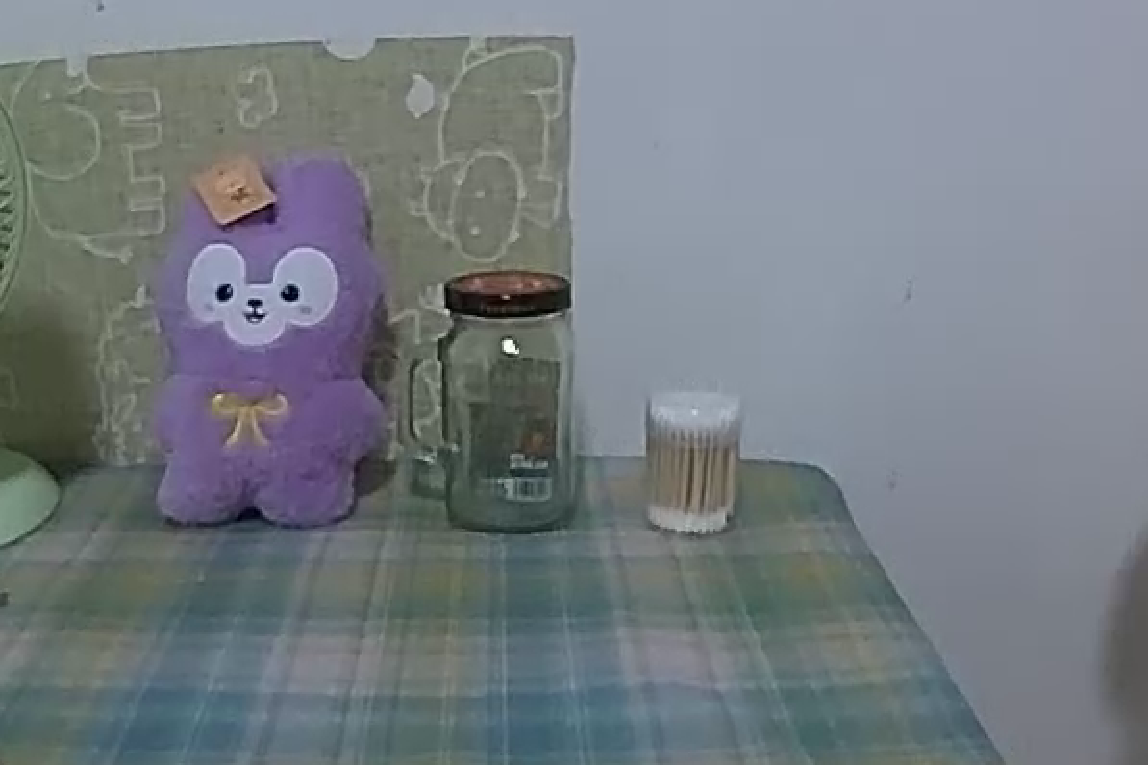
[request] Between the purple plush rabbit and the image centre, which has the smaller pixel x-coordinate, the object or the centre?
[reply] the object
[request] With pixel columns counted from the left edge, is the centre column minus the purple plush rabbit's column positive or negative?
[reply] positive
